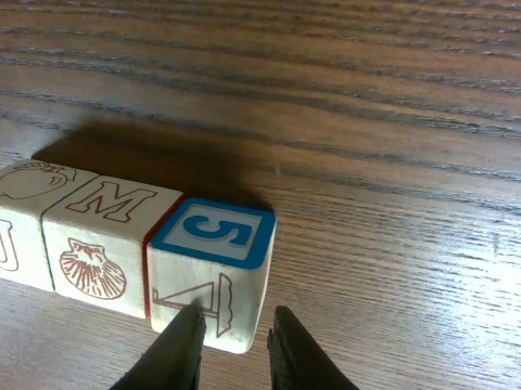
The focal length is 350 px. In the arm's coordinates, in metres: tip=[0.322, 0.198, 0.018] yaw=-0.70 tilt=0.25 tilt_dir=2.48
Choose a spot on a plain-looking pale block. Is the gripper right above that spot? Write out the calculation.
Plain-looking pale block: pixel (2, 202)
Spot straight below the gripper: (233, 323)
Gap right in the image ≈ -0.069 m
Gap up in the image ≈ 0.027 m
Image right, in the arm's axes = (cos(yaw), sin(yaw)) = (cos(-0.70), sin(-0.70)) = (0.765, -0.644)
Image up, in the arm's axes = (-sin(yaw), cos(yaw)) = (0.644, 0.765)
Move = gap right · image right + gap up · image up = -0.069 · (0.765, -0.644) + 0.027 · (0.644, 0.765) = (-0.035, 0.065) m
New position = tip + move = (0.322, 0.198) + (-0.035, 0.065) = (0.287, 0.263) m
Length of the move = √((-0.035)² + 0.065²) = 0.074 m
Lined up (within 0.02 m)? 0.074 ≥ 0.02, so no
